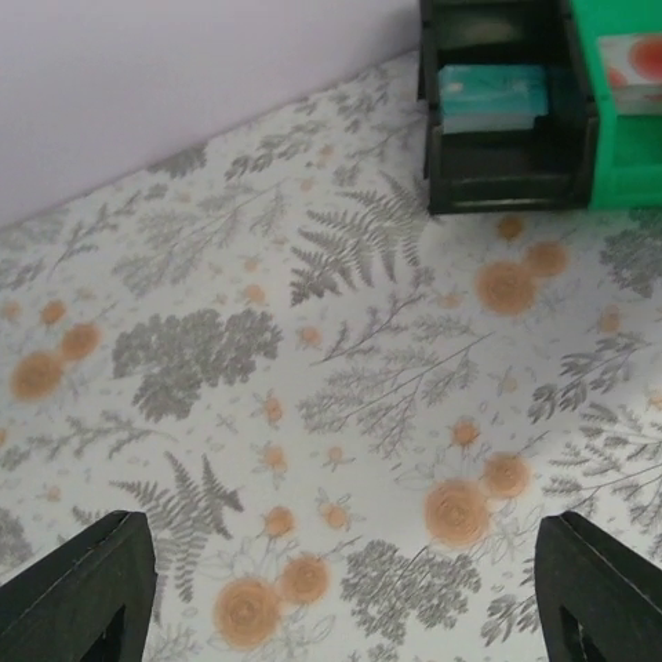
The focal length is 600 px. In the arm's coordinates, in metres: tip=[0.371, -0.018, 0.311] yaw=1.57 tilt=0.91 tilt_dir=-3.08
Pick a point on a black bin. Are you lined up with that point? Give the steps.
Black bin: pixel (506, 178)
Spot straight below the gripper: (388, 611)
Gap right in the picture ≈ 0.100 m
Gap up in the picture ≈ 0.288 m
Picture right, in the arm's axes = (cos(yaw), sin(yaw)) = (cos(1.57), sin(1.57)) = (0.001, 1.000)
Picture up, in the arm's axes = (-sin(yaw), cos(yaw)) = (-1.000, 0.001)
Move = gap right × picture right + gap up × picture up = 0.100 × (0.001, 1.000) + 0.288 × (-1.000, 0.001) = (-0.288, 0.100) m
Target = tip + move = (0.371, -0.018) + (-0.288, 0.100) = (0.083, 0.082) m
Length of the move = √((-0.288)² + 0.100²) = 0.305 m
Lined up (within 0.02 m)? 0.305 ≥ 0.02, so no
